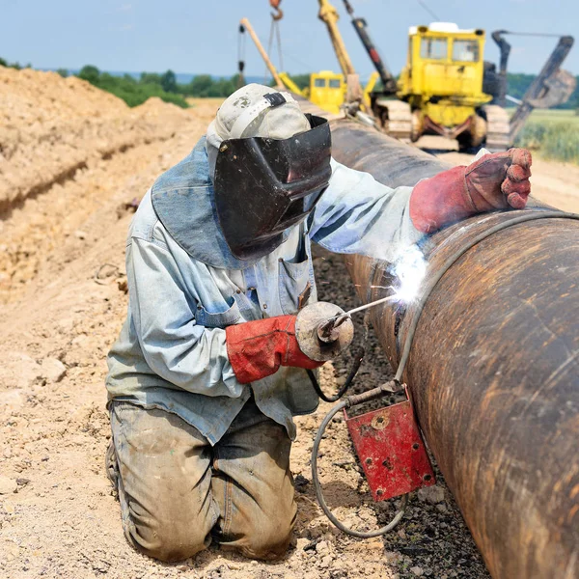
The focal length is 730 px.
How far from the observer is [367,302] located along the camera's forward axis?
3180mm

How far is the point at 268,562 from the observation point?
2869 mm

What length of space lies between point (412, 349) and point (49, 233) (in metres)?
7.27

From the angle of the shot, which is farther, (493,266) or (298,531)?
(298,531)

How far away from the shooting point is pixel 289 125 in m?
2.40

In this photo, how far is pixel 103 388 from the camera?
13.3 ft

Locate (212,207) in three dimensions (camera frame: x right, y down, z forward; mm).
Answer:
(-276, -293, 2633)

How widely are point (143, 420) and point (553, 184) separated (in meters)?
10.1

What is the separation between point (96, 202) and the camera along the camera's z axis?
10.4 m

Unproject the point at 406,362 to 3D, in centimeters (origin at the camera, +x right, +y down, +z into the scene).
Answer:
(40, 25, 249)

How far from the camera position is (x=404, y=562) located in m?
2.68

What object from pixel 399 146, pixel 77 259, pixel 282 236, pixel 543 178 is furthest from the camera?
pixel 543 178

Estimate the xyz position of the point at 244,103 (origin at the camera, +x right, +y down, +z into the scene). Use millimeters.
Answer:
(-150, -620, 2443)

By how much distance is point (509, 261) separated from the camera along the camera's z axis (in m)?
2.13

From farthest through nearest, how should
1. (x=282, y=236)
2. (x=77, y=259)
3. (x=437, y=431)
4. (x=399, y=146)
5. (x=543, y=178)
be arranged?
(x=543, y=178)
(x=77, y=259)
(x=399, y=146)
(x=282, y=236)
(x=437, y=431)

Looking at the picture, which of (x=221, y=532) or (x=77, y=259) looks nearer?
(x=221, y=532)

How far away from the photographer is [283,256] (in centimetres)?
288

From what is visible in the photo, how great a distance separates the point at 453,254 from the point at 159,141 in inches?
501

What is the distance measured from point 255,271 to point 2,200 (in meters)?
6.37

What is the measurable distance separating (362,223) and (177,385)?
98cm

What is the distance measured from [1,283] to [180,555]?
5430 millimetres

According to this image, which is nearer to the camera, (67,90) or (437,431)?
(437,431)

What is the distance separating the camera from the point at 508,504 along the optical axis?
1687 mm
